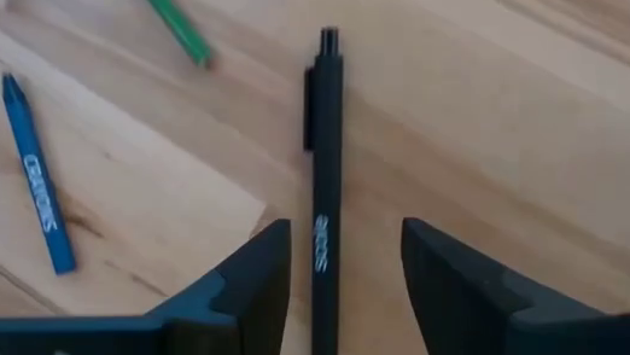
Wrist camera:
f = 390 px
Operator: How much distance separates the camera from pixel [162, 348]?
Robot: 36 millimetres, roughly.
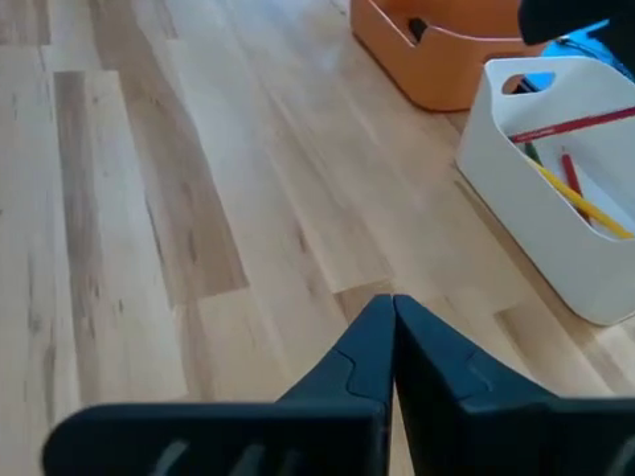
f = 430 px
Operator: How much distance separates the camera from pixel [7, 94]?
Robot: 318 millimetres, roughly.
